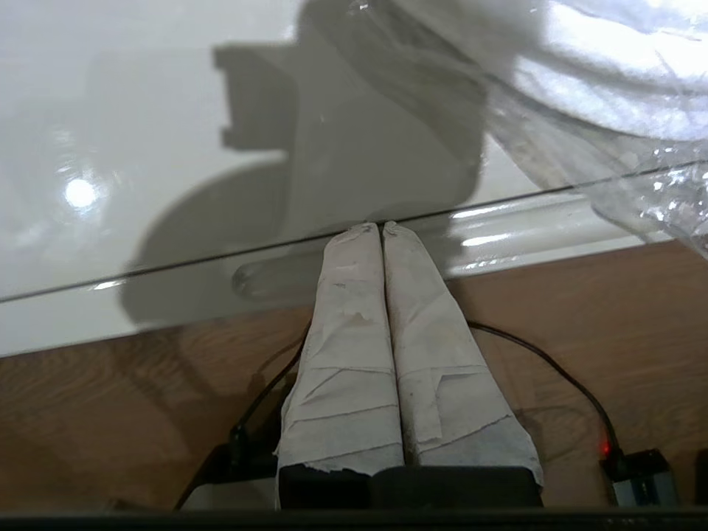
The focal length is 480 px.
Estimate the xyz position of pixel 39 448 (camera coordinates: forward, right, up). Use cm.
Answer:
(101.9, -70.1, -40.8)

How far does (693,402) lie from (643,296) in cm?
22.8

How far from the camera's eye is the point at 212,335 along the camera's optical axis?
0.87 metres

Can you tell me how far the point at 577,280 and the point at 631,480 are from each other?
39.8cm

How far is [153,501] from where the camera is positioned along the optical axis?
102.6cm

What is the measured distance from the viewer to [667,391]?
0.82 meters

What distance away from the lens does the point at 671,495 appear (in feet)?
2.73

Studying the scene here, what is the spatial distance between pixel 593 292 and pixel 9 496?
52.40 inches

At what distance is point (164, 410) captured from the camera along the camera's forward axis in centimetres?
94.1

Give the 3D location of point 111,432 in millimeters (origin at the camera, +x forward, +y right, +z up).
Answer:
(976, -513, -353)

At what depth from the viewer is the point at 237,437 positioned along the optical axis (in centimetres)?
68.1

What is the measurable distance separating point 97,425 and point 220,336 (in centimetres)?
37.5

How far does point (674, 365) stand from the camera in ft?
2.62

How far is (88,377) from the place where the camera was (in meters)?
0.94

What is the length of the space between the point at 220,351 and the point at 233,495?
292mm

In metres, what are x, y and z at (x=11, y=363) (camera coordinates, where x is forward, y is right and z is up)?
(0.941, -0.705, -0.201)

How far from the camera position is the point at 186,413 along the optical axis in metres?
0.94

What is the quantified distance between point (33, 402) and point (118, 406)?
19.9 centimetres
